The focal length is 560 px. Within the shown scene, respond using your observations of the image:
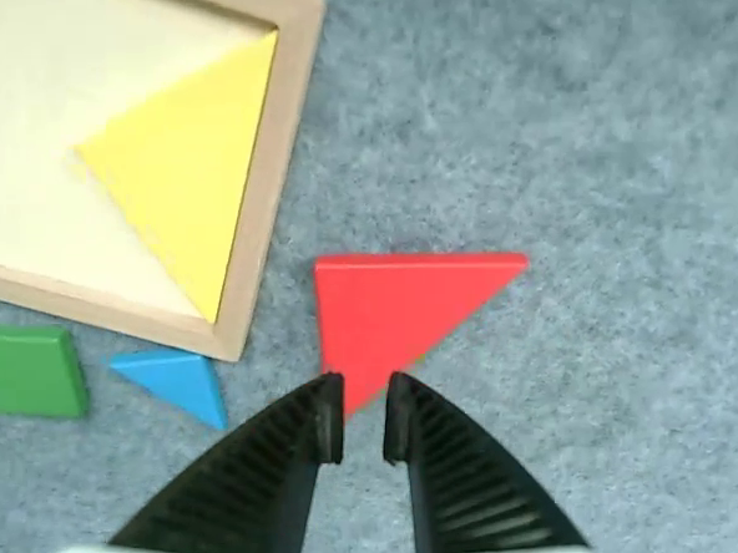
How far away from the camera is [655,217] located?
177 mm

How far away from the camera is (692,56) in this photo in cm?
15.6

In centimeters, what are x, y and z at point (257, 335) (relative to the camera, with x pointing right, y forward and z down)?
(-4.0, 20.3, 2.1)

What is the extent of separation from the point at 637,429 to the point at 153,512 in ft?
0.62

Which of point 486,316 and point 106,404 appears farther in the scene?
point 106,404

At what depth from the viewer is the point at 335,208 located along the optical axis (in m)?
0.18

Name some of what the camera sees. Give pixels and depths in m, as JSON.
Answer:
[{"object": "red triangle", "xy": [397, 311], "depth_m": 0.185}, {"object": "carpet", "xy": [590, 135], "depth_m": 0.166}, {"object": "tray", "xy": [293, 110], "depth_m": 0.159}]

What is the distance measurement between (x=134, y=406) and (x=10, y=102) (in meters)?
0.12

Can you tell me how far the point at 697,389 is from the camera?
8.00 inches

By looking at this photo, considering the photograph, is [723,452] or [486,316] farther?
[723,452]

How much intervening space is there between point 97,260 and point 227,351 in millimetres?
52

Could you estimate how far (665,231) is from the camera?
7.02 inches

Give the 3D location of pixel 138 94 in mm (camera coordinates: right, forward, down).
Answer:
(-66, 164, -52)

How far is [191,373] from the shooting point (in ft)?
0.66

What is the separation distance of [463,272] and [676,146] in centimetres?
7.3

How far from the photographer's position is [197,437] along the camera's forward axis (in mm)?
225

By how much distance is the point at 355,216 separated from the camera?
18.1 centimetres
